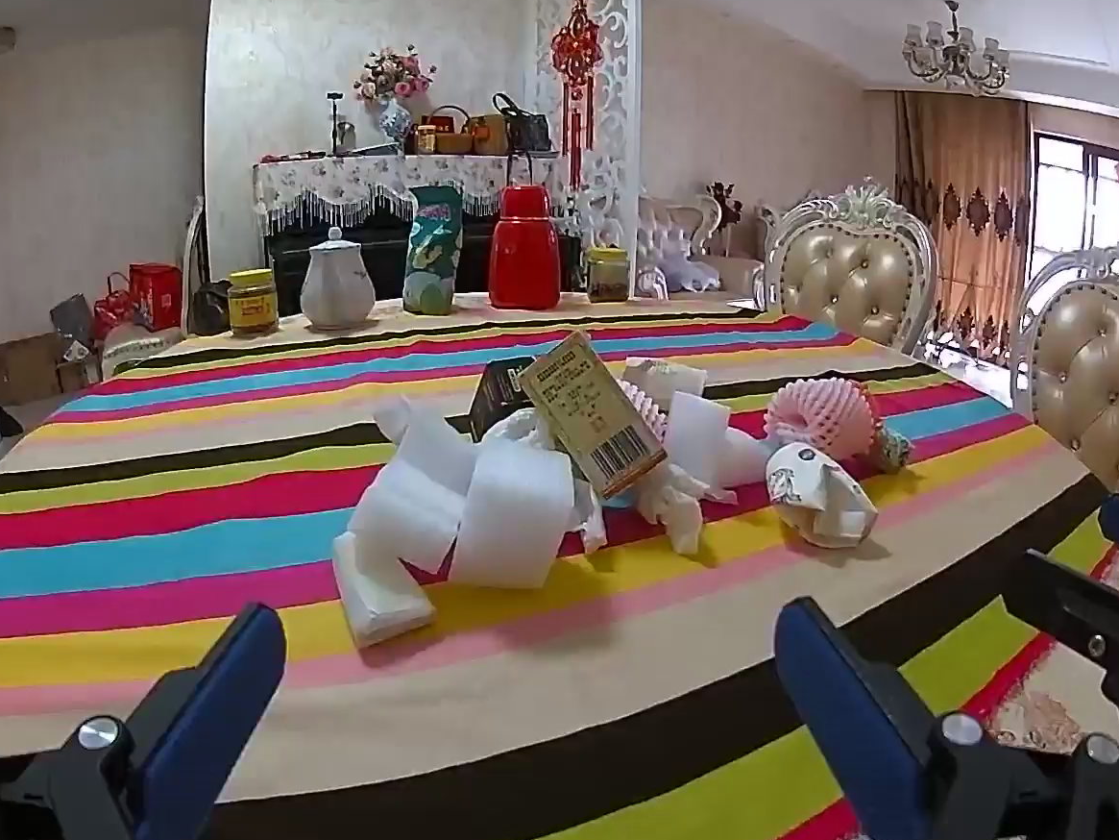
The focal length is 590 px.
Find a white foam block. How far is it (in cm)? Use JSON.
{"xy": [520, 505], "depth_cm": 29.5}
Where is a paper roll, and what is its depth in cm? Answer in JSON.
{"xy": [695, 422], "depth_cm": 42.2}
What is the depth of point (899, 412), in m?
0.625
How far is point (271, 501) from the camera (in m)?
0.415
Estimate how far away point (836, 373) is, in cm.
77.5
